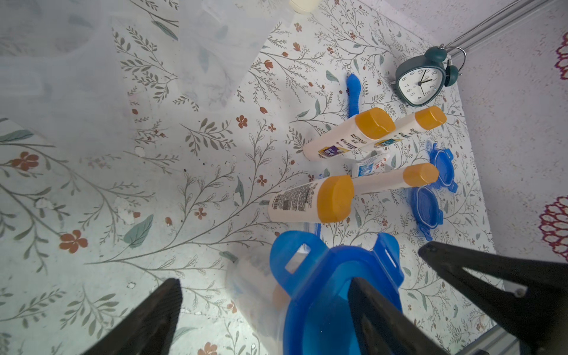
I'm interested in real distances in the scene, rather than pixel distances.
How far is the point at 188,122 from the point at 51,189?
5.25 inches

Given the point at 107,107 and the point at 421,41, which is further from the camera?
the point at 421,41

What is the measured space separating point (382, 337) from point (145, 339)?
0.279ft

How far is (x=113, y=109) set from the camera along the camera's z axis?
204 millimetres

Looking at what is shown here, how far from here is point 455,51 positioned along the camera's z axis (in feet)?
2.08

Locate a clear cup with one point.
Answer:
[255,292]

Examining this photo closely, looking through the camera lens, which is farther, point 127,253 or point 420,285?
point 420,285

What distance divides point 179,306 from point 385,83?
506mm

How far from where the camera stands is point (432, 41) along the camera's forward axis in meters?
0.59

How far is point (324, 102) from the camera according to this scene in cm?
33.7

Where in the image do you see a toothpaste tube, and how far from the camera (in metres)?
(368, 164), 0.355 metres

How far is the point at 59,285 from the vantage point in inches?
6.54

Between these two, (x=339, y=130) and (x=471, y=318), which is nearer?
(x=339, y=130)

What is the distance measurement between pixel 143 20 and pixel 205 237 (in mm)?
247

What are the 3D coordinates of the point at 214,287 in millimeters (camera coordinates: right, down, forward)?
(-60, 114, 216)

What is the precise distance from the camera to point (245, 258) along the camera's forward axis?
225mm

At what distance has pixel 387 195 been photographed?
1.191 ft

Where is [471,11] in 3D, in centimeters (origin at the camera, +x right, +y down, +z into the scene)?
(55.6, -42.4, 54.7)

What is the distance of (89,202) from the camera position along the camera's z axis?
0.603 feet
